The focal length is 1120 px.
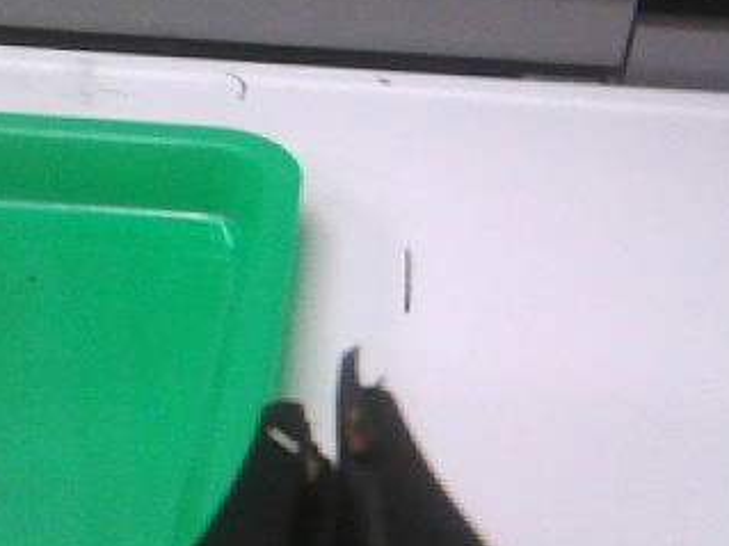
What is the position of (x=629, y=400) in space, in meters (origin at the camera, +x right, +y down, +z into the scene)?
(0.087, 0.041, 0.380)

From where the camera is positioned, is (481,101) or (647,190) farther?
(481,101)

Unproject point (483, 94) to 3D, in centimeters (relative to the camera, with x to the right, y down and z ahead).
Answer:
(5.8, -8.6, 54.2)

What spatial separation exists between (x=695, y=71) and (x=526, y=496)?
29.7 cm

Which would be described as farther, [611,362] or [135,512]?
[611,362]

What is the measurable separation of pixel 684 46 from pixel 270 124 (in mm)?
209

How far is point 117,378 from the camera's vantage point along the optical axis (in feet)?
1.20

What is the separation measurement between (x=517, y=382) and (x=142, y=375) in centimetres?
12.4

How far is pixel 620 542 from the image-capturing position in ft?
1.09

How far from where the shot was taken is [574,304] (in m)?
0.42

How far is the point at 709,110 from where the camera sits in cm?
54.3

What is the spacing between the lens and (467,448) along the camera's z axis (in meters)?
0.36

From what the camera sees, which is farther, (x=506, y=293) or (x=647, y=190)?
(x=647, y=190)

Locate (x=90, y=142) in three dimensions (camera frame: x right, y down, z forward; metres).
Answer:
(-0.107, -0.051, 0.431)

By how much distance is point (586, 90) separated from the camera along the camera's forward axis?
0.55m

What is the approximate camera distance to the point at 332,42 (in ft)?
1.83

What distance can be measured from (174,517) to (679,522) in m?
0.15

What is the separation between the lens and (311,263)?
42.6 centimetres

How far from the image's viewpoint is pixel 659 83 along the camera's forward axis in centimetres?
56.7

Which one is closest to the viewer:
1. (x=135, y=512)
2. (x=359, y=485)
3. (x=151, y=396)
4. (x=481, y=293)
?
(x=359, y=485)

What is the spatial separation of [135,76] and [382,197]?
151mm

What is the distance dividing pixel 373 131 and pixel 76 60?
15.6 cm

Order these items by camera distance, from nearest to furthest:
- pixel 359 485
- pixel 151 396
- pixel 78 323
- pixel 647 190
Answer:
pixel 359 485, pixel 151 396, pixel 78 323, pixel 647 190
